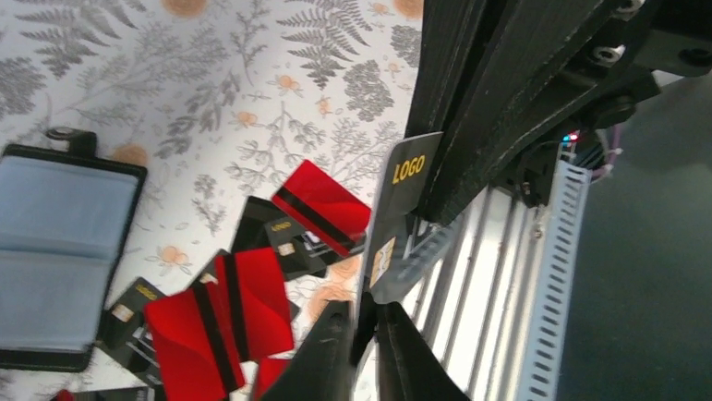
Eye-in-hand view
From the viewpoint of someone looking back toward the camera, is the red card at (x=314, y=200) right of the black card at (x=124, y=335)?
no
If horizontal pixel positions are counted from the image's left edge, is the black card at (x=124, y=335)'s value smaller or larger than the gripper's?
smaller
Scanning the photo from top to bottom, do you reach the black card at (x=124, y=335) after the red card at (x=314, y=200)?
yes
